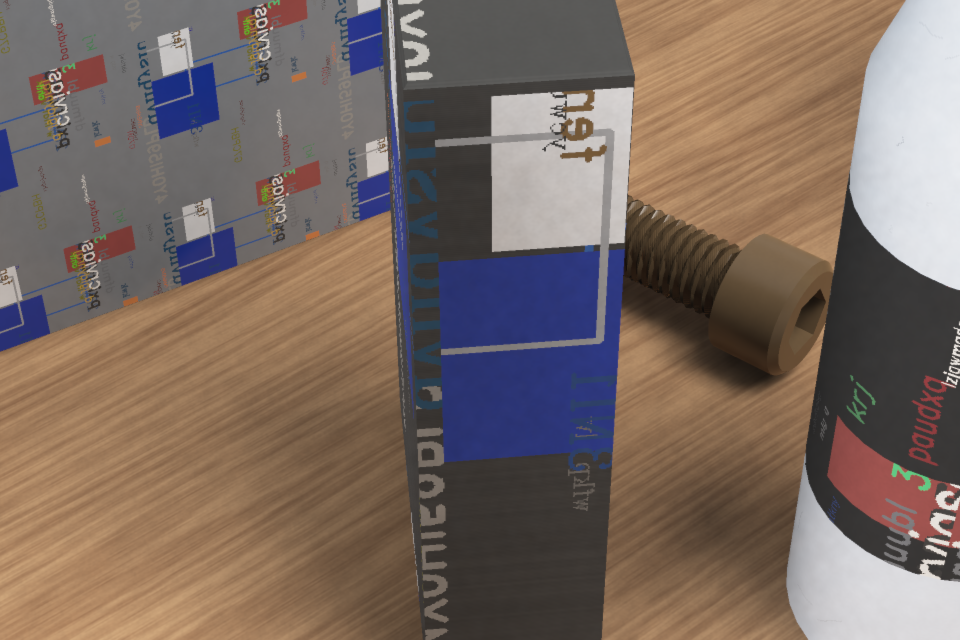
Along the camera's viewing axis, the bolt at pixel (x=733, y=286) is 47.2 cm out.
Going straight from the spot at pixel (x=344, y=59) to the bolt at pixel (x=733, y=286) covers 11.3 cm.
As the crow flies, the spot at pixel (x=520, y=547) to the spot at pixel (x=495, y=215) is 8.7 cm.
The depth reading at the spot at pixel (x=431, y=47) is 31.6 cm.
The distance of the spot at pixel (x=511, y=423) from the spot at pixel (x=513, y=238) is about 4.6 cm.
